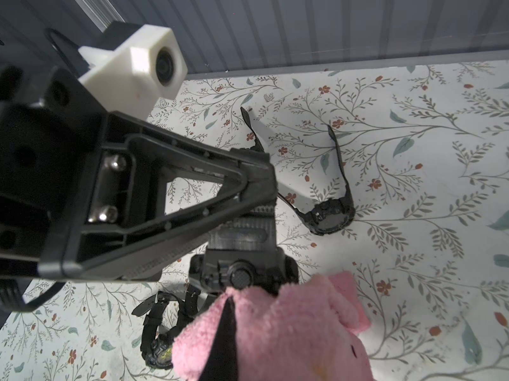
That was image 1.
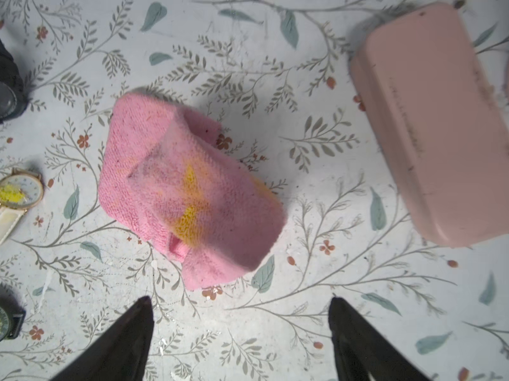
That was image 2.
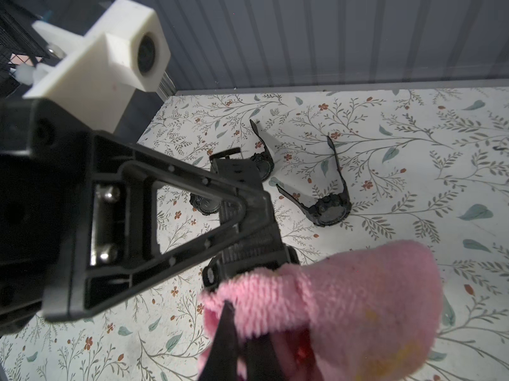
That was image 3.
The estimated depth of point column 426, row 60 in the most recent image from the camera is 38.8 cm.
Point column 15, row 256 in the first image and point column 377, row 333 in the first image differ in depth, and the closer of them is point column 15, row 256 in the first image.
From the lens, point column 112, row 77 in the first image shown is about 11.7 cm away.
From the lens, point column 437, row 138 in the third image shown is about 33.3 cm away.
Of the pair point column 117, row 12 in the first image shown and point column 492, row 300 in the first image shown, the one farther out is point column 117, row 12 in the first image shown.
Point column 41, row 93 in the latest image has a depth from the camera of 8.5 cm.
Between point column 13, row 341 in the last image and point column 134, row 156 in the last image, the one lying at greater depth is point column 13, row 341 in the last image.
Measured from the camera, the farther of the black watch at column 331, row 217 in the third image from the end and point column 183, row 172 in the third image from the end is the black watch at column 331, row 217 in the third image from the end.
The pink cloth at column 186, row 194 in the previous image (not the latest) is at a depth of 13.6 cm.
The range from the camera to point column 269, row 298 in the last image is 7.8 cm.
